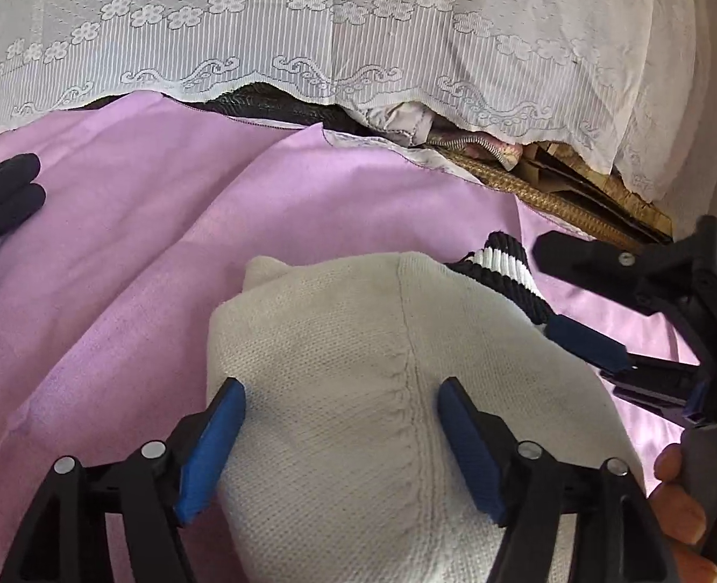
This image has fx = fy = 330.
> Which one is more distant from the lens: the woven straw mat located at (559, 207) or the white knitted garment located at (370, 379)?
the woven straw mat
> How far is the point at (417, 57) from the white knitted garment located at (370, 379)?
43.0 cm
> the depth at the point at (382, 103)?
40.5 cm
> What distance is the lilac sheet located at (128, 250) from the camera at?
16.8 cm
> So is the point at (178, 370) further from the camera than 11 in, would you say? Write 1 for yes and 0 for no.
0
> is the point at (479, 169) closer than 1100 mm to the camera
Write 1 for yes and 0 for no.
1
